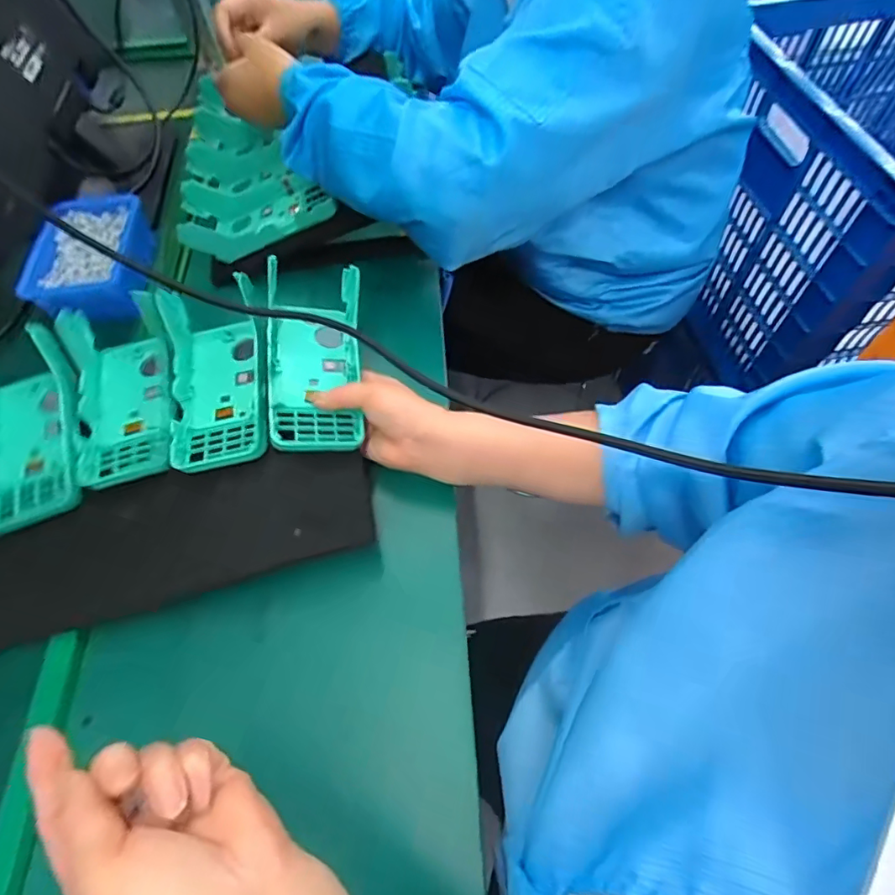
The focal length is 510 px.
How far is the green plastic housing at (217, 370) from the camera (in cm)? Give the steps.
Endpoints: (171, 292), (188, 473)
Real size ≈ 15.9 cm
Size in the image = √((188 − 171)² + (473 − 292)²) = 182 px
Distance = focal length × real size ÷ size in the image = 510 × 15.9 ÷ 182 = 44.6 cm
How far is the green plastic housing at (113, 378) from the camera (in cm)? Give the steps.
Endpoints: (73, 311), (102, 489)
Real size ≈ 15.9 cm
Size in the image = √((102 − 73)² + (489 − 311)²) = 180 px
Distance = focal length × real size ÷ size in the image = 510 × 15.9 ÷ 180 = 45.0 cm
